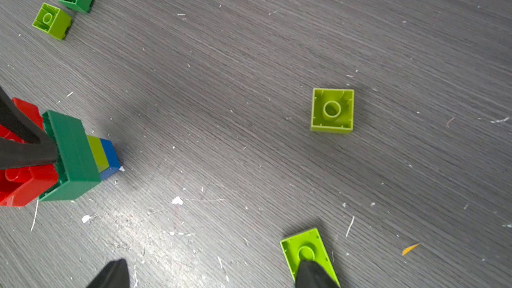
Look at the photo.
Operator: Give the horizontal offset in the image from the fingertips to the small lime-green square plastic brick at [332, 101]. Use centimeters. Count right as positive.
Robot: +9.3
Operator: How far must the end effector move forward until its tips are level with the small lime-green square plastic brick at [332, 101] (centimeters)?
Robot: 14.7
